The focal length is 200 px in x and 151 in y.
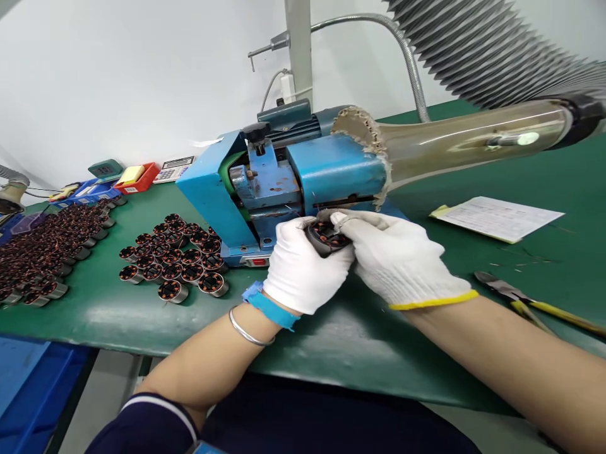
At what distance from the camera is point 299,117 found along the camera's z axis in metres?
0.407

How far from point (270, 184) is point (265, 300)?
7.09 inches

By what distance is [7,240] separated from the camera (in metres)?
0.403

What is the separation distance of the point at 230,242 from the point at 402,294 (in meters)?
0.209

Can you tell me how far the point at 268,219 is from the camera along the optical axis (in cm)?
28.3

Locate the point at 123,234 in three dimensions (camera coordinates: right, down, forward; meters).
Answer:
(-0.568, 0.034, 0.498)

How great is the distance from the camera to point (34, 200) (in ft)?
2.064

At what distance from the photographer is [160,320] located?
0.276m

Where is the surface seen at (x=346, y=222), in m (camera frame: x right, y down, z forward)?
(0.039, -0.007, 0.243)

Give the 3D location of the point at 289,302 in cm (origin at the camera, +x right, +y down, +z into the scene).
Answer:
(-1.4, 10.2, 21.8)

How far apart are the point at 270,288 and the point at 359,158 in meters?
0.202

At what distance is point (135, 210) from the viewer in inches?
22.98

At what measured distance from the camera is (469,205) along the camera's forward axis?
456mm

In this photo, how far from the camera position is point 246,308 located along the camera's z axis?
22.3 cm

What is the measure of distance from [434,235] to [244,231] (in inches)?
11.43

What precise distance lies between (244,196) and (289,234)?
0.253 feet

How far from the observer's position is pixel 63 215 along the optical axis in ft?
1.616

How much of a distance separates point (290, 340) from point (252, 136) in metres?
0.413
